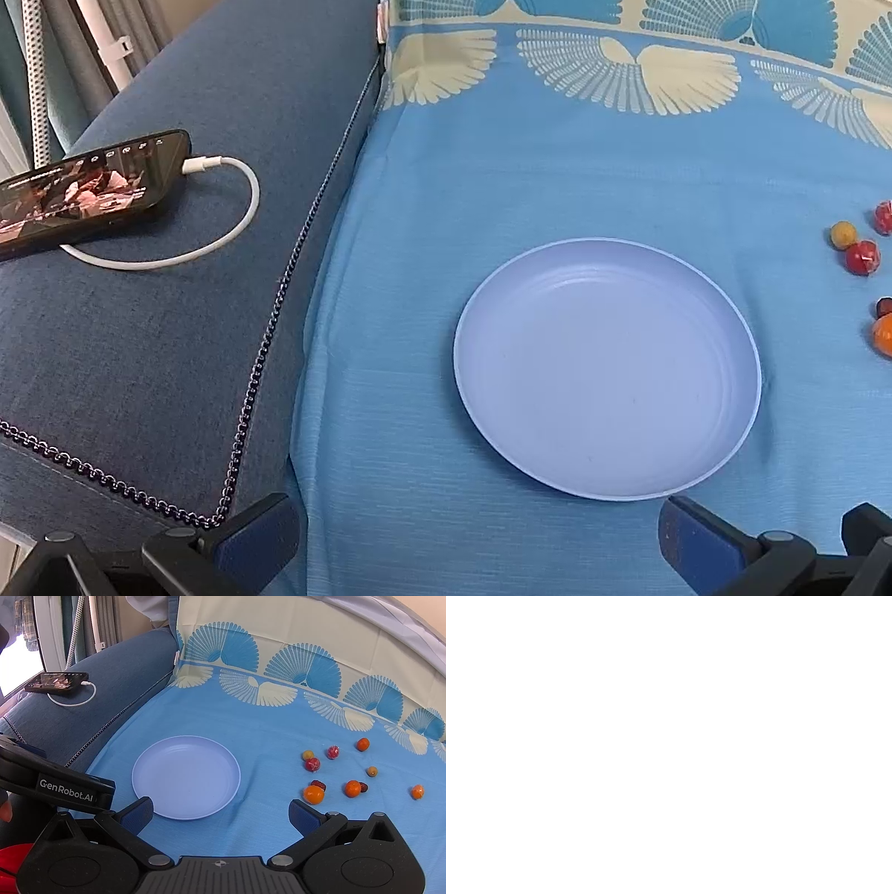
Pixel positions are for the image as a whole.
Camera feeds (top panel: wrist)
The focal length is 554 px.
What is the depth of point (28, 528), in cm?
16.8
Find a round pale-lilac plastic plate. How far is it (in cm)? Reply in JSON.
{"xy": [722, 330], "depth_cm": 34.9}
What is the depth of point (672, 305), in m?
0.371
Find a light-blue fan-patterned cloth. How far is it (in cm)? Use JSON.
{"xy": [572, 165], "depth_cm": 47.5}
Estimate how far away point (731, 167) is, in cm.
46.5
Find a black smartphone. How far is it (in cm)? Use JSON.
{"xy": [77, 195], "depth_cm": 23.7}
